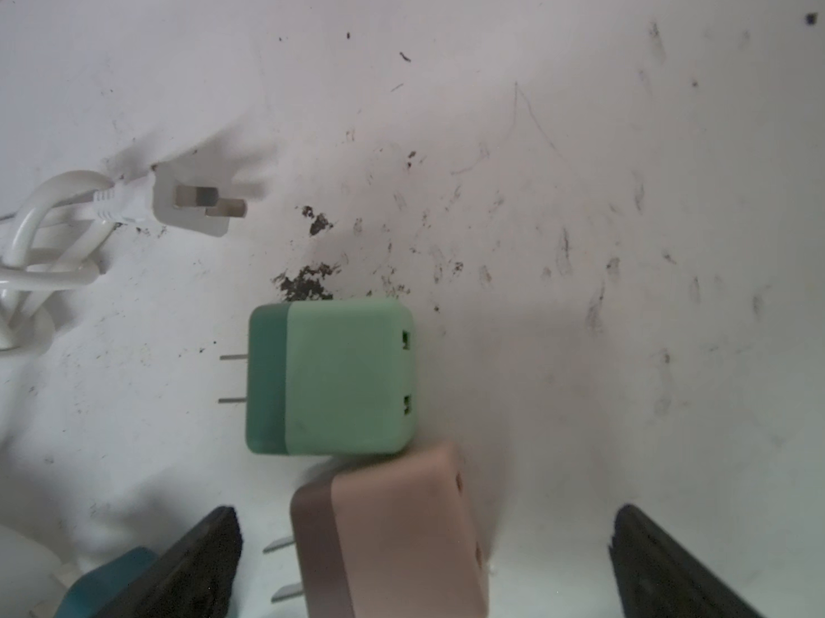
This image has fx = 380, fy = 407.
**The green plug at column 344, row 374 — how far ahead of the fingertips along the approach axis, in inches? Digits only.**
0.9

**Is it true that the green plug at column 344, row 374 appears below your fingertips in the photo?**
no

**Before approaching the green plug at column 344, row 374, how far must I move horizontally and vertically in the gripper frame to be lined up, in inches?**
left by 0.8, up by 1.0

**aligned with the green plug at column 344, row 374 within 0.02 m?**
no

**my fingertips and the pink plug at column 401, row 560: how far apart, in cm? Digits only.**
1.1

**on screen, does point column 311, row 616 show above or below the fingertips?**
below

